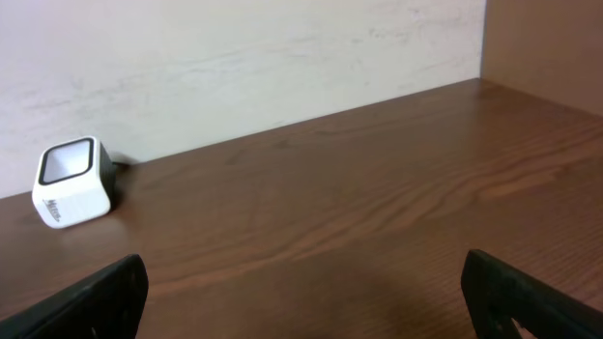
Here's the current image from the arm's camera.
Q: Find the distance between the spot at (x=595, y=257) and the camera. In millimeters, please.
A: Around 276mm
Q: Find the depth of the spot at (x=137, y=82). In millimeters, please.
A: Around 523mm
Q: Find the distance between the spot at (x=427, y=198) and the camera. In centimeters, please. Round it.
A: Around 38cm
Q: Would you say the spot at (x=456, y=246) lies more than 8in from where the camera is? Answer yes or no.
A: Yes
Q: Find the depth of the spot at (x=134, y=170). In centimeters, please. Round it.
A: Around 57cm
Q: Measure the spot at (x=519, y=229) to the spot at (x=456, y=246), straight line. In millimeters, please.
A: Around 68mm
